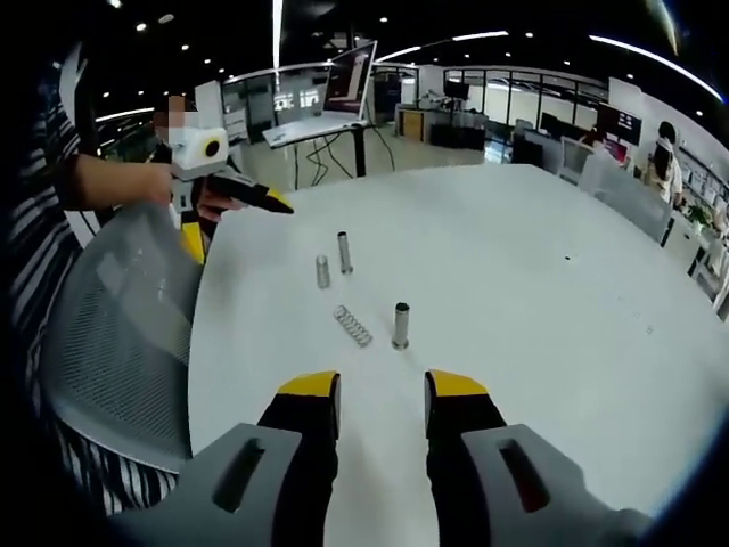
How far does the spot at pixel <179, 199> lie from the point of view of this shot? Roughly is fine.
8 inches
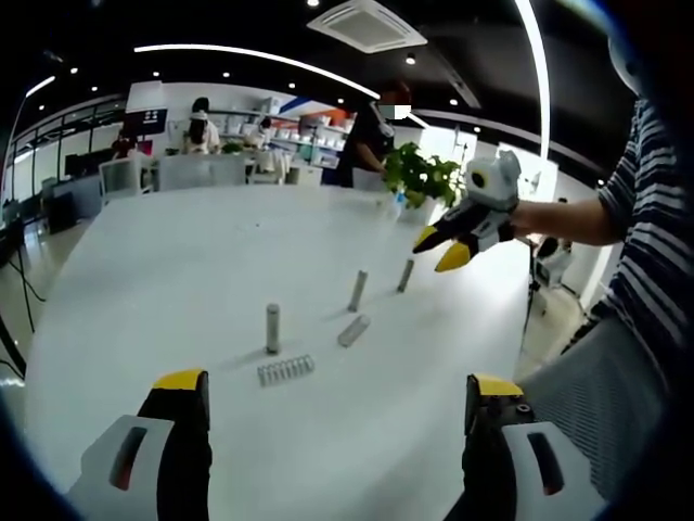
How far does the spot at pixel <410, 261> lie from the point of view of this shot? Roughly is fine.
14 inches
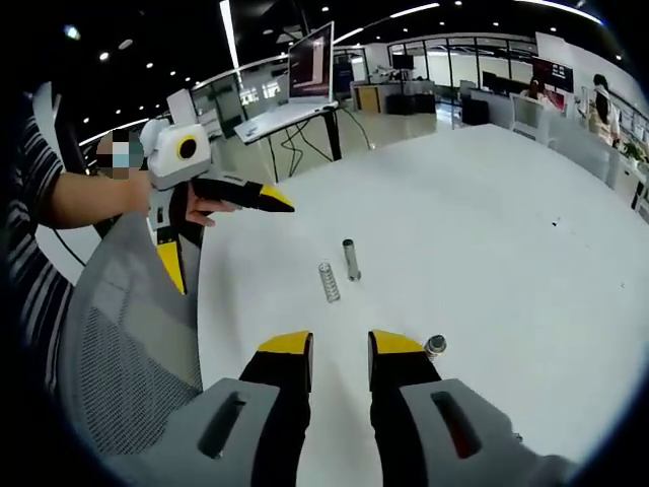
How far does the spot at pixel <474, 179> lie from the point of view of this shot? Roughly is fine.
15 inches
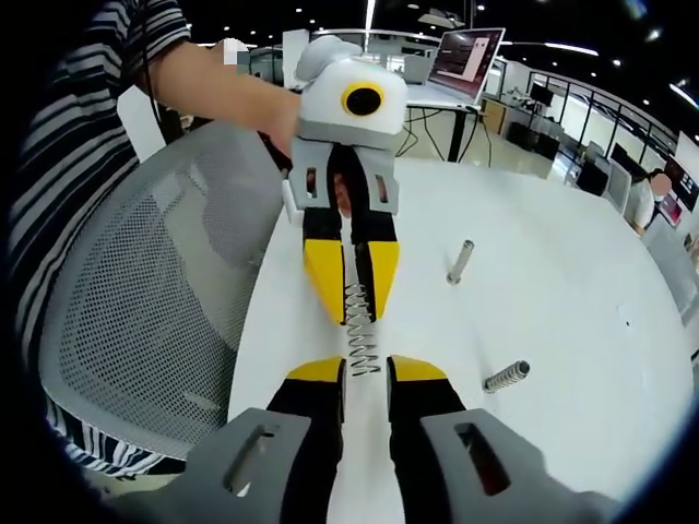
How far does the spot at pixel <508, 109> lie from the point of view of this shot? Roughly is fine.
127 inches
